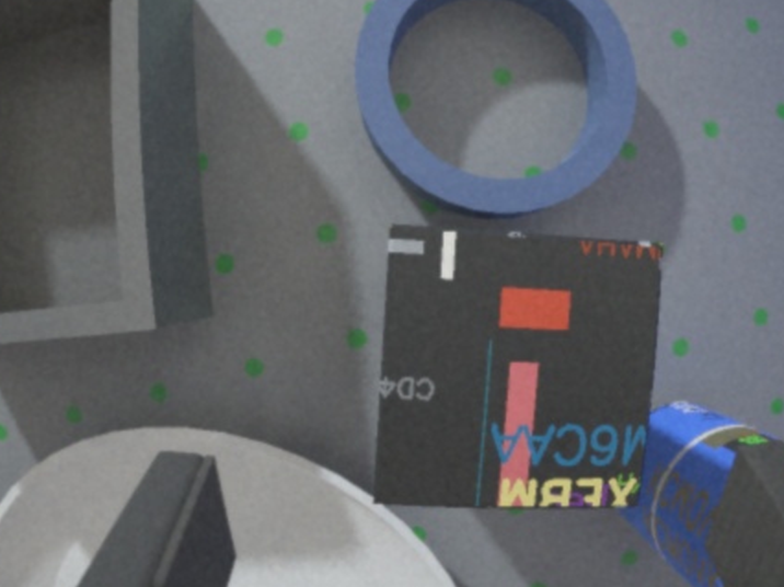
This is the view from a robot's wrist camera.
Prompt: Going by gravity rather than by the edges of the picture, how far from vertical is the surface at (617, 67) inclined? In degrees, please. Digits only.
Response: 89

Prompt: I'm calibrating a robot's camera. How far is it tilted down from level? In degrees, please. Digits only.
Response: 89

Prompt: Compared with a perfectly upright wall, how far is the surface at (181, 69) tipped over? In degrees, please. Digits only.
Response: 0

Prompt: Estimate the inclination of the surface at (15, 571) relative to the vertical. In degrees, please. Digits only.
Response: 65

